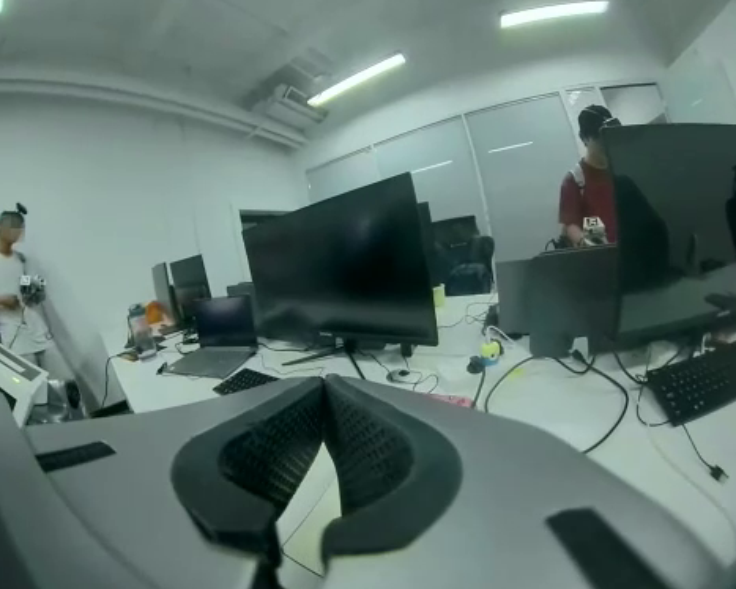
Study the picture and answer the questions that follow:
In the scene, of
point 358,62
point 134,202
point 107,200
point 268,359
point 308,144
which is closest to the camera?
point 268,359

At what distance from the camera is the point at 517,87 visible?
2124mm

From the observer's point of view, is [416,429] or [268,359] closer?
[416,429]

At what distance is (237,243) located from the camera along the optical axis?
9.015 feet

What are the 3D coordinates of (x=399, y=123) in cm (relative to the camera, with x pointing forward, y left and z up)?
(282.4, -52.1, 231.5)

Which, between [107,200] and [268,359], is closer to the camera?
[268,359]

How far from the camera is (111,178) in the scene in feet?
4.41

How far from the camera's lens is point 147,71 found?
1283 mm

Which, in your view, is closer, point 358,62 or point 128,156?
point 128,156

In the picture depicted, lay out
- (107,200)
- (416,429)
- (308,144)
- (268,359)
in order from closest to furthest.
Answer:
(416,429) < (268,359) < (107,200) < (308,144)

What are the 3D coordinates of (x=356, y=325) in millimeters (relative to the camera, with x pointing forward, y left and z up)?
(628, 28, -80)

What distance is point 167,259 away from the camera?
1.97 m

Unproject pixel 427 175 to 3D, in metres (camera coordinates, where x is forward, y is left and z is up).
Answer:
(2.889, -0.824, 1.512)

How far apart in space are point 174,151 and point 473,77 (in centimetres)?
386.9

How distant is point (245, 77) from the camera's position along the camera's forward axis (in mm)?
2140

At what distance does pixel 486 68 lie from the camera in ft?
7.11

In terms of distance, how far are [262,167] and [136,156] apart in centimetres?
182.7

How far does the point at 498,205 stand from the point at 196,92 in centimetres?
412.6

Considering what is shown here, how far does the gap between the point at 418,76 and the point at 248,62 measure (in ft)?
7.53

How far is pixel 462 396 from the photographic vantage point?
49.3 centimetres

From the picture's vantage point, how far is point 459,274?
4.973ft

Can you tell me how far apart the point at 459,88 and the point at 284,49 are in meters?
2.29

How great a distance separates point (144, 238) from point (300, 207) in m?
2.54
